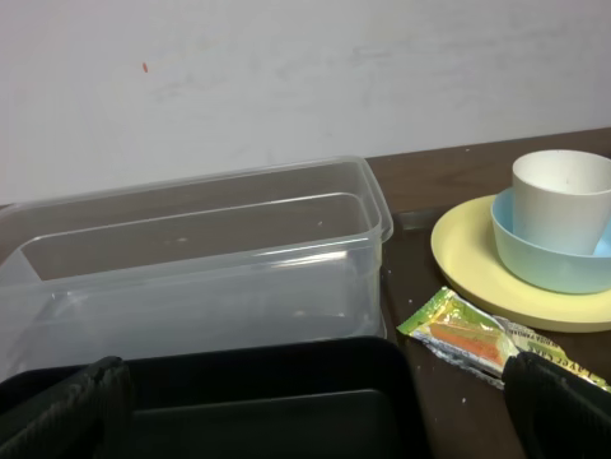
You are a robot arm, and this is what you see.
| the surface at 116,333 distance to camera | 0.295 m |
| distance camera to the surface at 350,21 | 0.523 m |
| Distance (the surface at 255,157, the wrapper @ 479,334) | 0.421 m |
